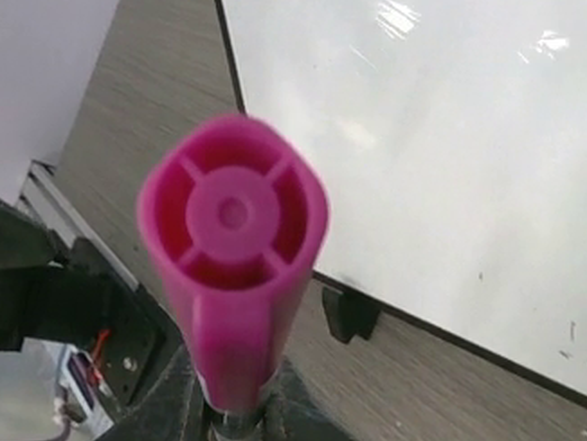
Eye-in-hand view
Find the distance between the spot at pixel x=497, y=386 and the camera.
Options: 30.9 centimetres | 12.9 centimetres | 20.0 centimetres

30.9 centimetres

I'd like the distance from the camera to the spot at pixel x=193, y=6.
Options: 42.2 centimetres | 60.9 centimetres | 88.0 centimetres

60.9 centimetres

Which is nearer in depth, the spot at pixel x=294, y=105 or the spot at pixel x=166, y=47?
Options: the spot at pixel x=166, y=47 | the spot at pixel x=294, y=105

the spot at pixel x=294, y=105

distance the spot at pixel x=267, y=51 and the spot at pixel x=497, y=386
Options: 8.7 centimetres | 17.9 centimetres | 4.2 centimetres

17.9 centimetres

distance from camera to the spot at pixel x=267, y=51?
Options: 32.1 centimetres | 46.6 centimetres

32.1 centimetres

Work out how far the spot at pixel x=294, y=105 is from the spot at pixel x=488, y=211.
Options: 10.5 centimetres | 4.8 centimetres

10.5 centimetres

